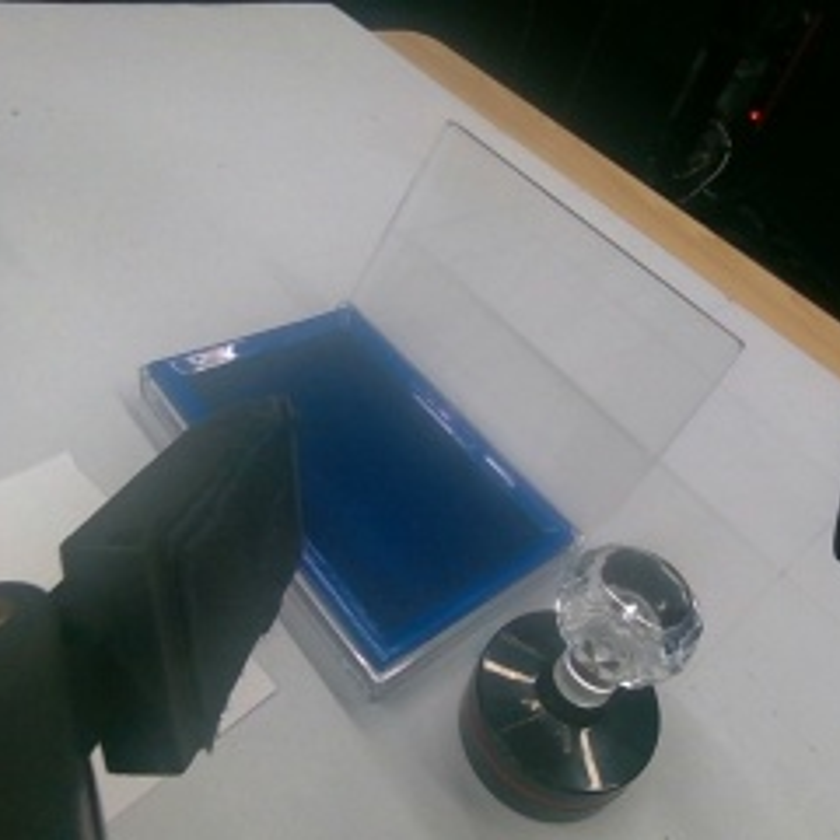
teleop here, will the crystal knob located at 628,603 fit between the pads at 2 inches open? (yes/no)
Yes

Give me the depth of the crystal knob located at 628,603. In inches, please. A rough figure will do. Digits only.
7

